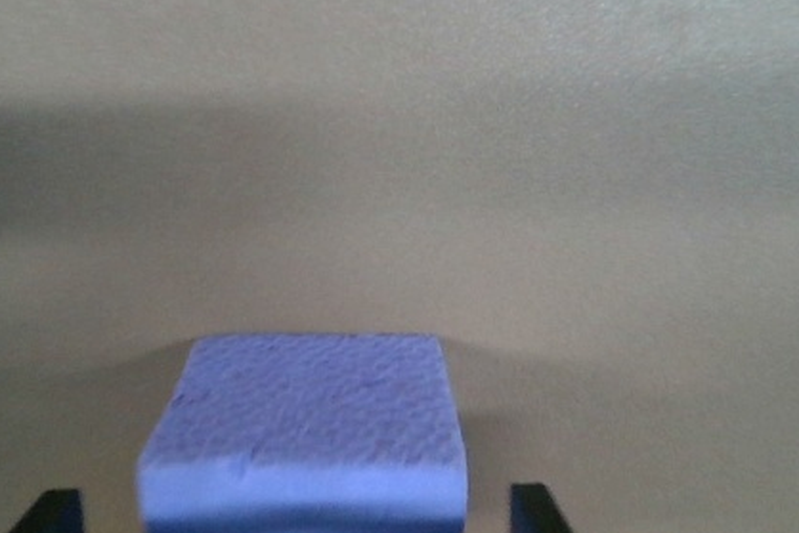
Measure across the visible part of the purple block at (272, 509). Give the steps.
True span ≈ 5.6 cm
Edge pixels: (142, 509), (465, 509)
Span in the image = 465 - 142 = 323 px
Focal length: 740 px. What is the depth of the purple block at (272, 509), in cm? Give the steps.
Depth = focal length · true span / span in the image = 740 · 5.6 / 323 = 12.8 cm
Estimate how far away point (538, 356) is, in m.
0.184
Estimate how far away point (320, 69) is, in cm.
16.8
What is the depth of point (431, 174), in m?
0.173
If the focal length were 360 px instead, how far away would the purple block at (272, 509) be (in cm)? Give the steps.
Depth = focal length · true span / span in the image = 360 · 5.6 / 323 = 6.2 cm
